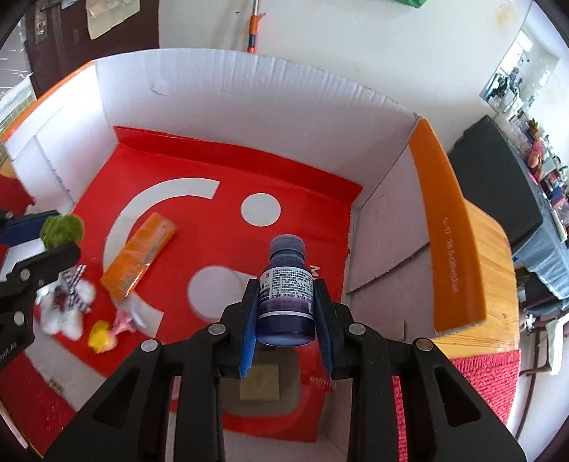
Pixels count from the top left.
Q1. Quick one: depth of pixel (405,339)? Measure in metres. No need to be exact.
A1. 0.09 m.

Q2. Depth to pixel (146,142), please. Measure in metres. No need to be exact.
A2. 0.18 m.

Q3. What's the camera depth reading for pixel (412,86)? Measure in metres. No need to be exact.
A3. 0.76 m.

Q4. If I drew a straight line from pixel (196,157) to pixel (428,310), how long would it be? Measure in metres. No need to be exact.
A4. 0.21 m.

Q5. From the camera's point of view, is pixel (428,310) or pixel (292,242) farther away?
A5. Pixel (292,242).

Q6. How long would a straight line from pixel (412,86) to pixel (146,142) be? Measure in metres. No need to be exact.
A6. 1.09 m.

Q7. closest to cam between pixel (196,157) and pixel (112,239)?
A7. Pixel (112,239).

